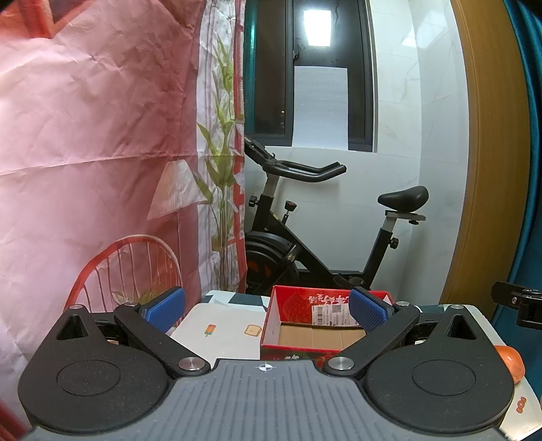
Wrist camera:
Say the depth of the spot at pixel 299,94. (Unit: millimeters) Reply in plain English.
Somewhere near 1415 mm.

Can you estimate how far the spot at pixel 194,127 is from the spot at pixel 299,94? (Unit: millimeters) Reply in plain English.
About 1053 mm apart.

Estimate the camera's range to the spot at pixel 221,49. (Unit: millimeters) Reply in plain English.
Somewhere near 691 mm.

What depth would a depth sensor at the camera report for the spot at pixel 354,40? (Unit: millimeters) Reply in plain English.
Roughly 1229 mm.

